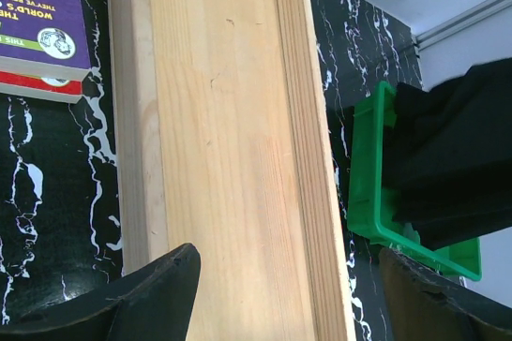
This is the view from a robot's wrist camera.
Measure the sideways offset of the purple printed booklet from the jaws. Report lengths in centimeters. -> 18.3 cm left
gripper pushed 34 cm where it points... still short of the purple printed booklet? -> no
